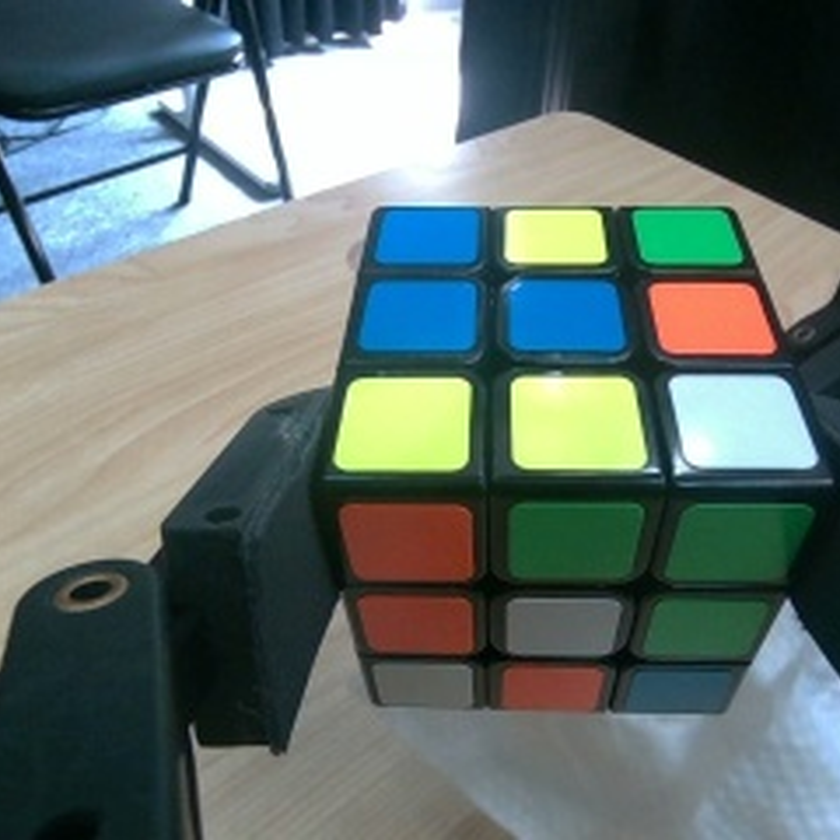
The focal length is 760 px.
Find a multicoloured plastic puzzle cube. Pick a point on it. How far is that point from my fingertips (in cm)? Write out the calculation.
Where the fingertips would meet: at (554, 471), depth: about 11.4 cm
Multicoloured plastic puzzle cube: at (575, 488), depth: about 7.3 cm
Forward = object depth - fingertip depth = 7.3 - 11.4 = -4.1 cm
Right of the fingertips: about -0.1 cm
Down from the fingertips: about -0.1 cm
Total distance = sqrt(forward^2 + right^2 + down^2) = sqrt((-4.1)^2 + (-0.1)^2 + (-0.1)^2) = 4.1 cm
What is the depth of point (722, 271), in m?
0.096
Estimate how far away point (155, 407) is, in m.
0.321
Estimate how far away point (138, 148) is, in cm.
164.4
